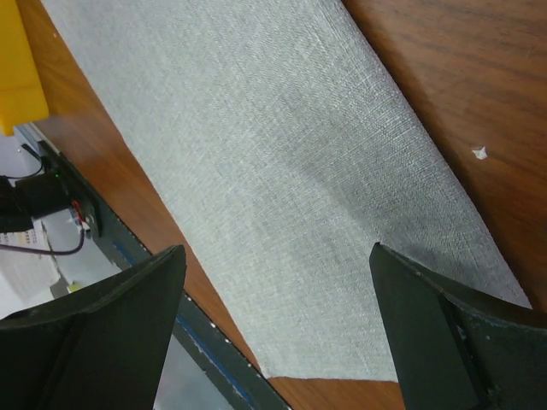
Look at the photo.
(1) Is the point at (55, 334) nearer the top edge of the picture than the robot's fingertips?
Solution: no
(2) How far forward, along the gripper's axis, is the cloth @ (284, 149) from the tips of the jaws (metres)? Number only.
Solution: 0.065
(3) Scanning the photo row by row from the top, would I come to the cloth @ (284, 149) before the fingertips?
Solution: yes
